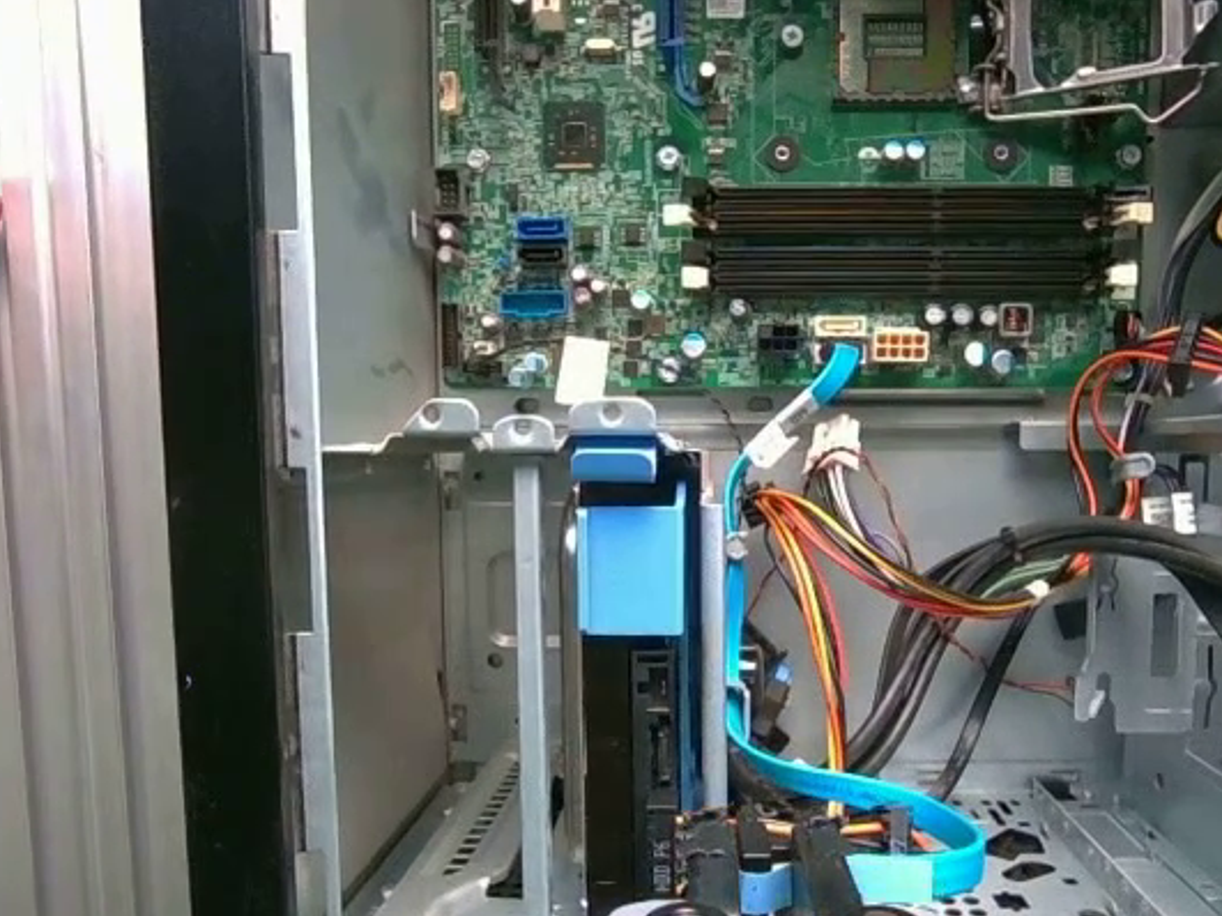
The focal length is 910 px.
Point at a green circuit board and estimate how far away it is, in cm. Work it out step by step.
Location: (587, 123)
Endpoints: (438, 177), (1140, 177)
Span in the image = 1140 - 438 = 702 px
True span ≈ 24.3 cm
Distance from the camera = focal length · true span / span in the image = 910 · 24.3 / 702 = 31.5 cm
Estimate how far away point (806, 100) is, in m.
0.31
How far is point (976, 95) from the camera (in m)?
0.31
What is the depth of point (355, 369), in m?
0.26
